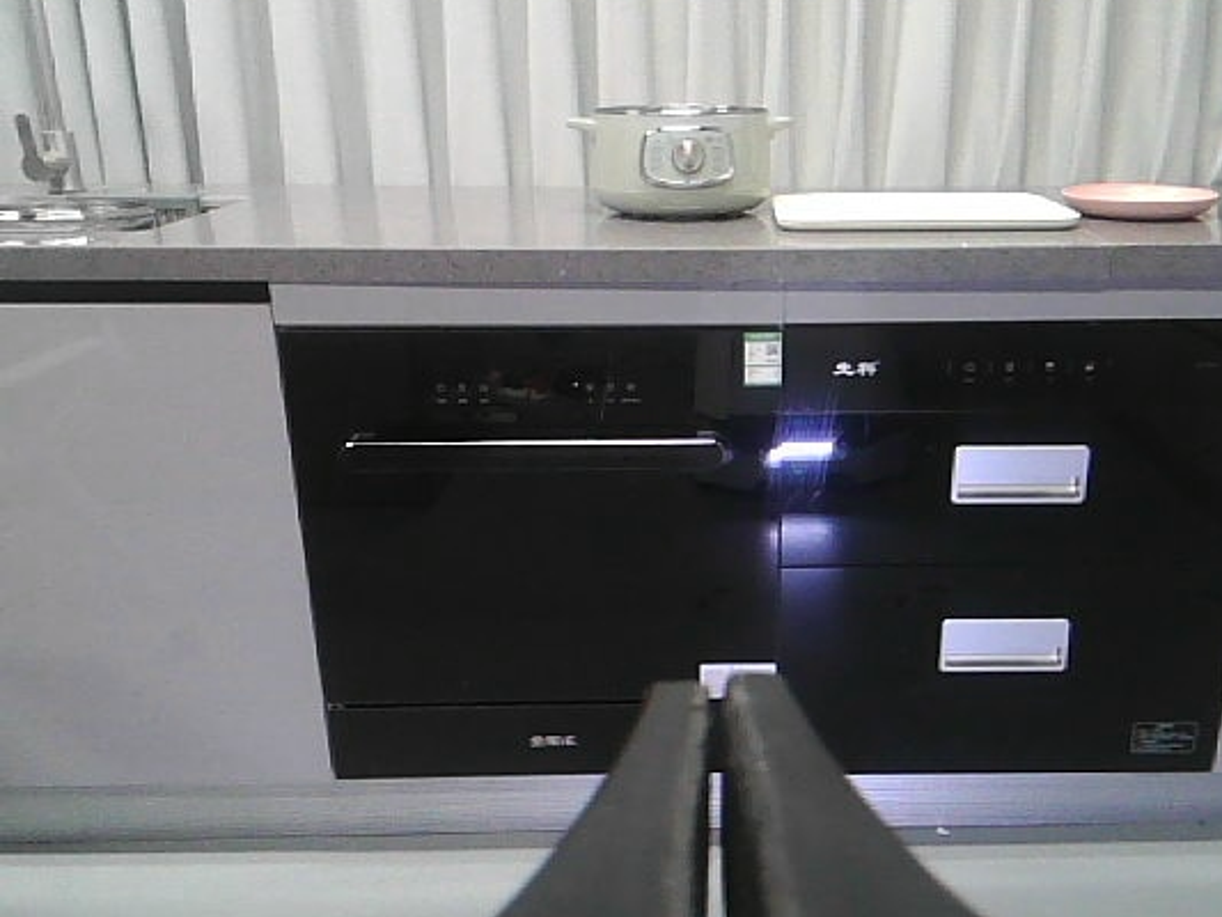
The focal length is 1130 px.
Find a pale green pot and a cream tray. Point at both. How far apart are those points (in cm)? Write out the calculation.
Pale green pot: at (682, 159), depth ≈ 140.9 cm
Cream tray: at (922, 209), depth ≈ 153.4 cm
Gap in the image plane ≈ 32.3 cm
Depth gap = 153.4 - 140.9 = 12.5 cm
Straight-line distance = sqrt(gap in the image plane^2 + depth gap^2) = sqrt(32.3^2 + 12.5^2) = 34.6 cm
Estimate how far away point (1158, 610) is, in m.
1.40
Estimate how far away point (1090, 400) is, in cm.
129.4
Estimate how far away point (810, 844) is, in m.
0.08
